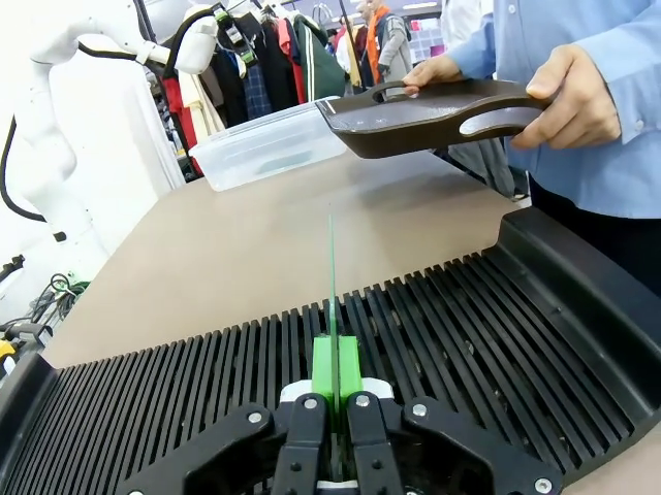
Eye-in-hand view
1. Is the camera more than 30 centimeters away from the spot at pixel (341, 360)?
No.
